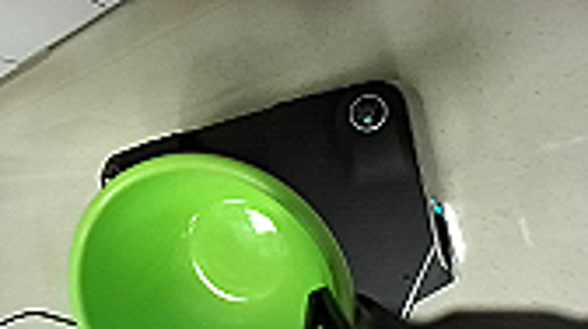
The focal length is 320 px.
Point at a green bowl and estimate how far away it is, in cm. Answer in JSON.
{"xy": [204, 250], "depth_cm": 17.6}
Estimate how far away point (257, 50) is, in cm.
84.8
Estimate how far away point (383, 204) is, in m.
0.439
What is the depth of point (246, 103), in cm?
86.5
